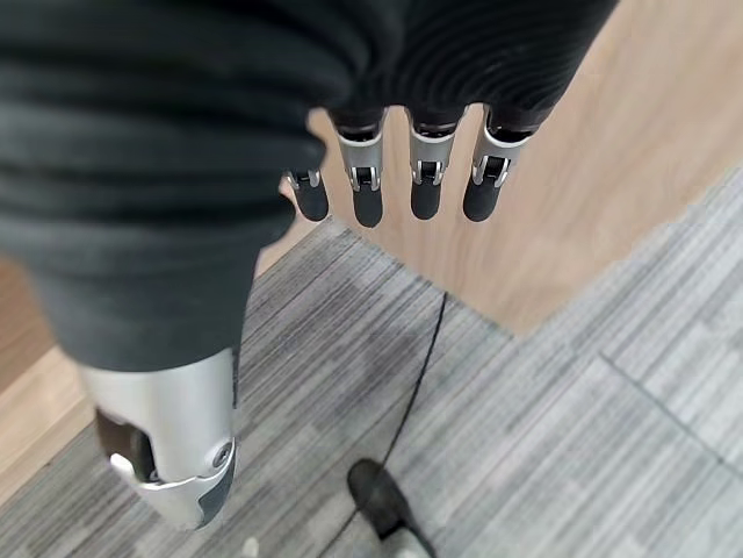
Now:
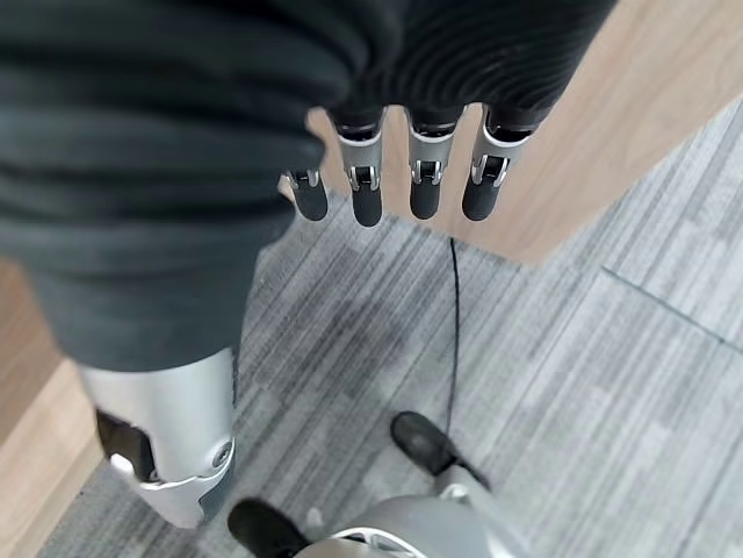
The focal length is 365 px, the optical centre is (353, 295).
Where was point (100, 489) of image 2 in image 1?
[65, 464]
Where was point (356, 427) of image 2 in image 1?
[316, 462]
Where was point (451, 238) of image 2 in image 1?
[446, 292]
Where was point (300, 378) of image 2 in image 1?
[274, 399]
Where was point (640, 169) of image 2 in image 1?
[608, 257]
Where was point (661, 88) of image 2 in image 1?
[616, 181]
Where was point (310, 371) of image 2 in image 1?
[285, 395]
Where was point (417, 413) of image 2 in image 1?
[378, 463]
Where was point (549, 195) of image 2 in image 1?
[529, 268]
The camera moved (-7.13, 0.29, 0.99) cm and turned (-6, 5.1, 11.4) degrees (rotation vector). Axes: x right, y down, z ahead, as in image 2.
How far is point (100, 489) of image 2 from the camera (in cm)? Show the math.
Match in image 1: (65, 464)
Lens distortion: small
With the camera's turn undone = (65, 464) rotated by (6, -5.1, -11.4) degrees = (63, 487)
Parallax in x = 63 - 100 = -37 px
Pixels from centre = 63 - 353 = -290 px
Depth = (focal length * move right - pixels from centre * move ahead) / parallax = (365 * (-7.13) - (-290) * 0.99) / (-37) = (-2602.45 - (-287.1)) / (-37) = -2315.35 / (-37) = 62.6 cm
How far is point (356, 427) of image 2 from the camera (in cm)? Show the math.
Match in image 1: (316, 462)
Lens distortion: small
With the camera's turn undone = (316, 462) rotated by (6, -5.1, -11.4) degrees = (314, 426)
Parallax in x = 314 - 356 = -42 px
Pixels from centre = 314 - 353 = -39 px
Depth = (focal length * move right - pixels from centre * move ahead) / parallax = (365 * (-7.13) - (-39) * 0.99) / (-42) = (-2602.45 - (-38.61)) / (-42) = -2563.84 / (-42) = 61.0 cm
